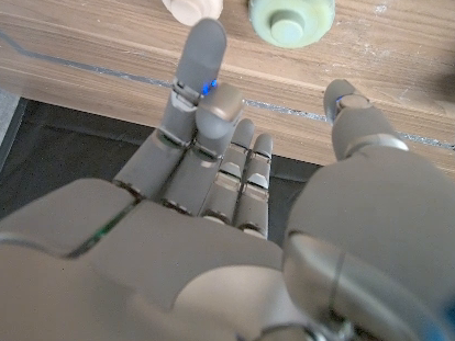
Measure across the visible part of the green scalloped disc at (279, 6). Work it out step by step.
Actual span ≈ 5.9 cm
Endpoints: (248, 6), (334, 6)
Span in the image = 334 − 248 = 86 px
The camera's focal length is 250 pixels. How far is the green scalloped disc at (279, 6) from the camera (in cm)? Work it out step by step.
Depth = focal length × actual span / span in the image = 250 × 5.9 / 86 = 17.2 cm
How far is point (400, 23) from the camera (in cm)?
18.5
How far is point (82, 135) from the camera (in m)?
0.597
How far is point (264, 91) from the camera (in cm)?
32.4
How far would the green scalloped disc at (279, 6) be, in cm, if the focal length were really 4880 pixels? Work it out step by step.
Depth = focal length × actual span / span in the image = 4880 × 5.9 / 86 = 334.8 cm
